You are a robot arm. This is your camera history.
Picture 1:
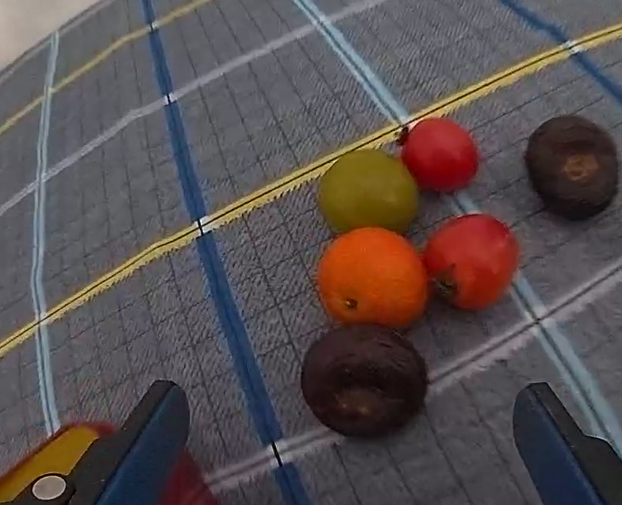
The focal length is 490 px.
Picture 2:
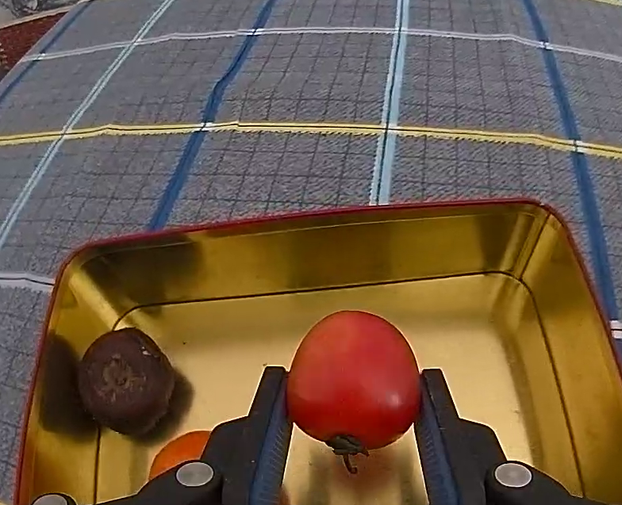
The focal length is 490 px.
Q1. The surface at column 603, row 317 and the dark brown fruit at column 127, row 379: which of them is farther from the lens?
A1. dark brown fruit at column 127, row 379

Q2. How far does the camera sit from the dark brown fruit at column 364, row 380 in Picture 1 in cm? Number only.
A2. 14.3

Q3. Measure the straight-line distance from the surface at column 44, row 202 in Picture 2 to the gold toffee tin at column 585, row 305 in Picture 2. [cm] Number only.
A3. 27.1

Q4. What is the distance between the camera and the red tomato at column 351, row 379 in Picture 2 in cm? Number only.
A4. 9.9

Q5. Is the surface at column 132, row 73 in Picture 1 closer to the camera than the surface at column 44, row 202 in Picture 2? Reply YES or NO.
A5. NO

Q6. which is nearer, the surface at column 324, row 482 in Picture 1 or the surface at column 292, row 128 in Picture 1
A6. surface at column 324, row 482 in Picture 1

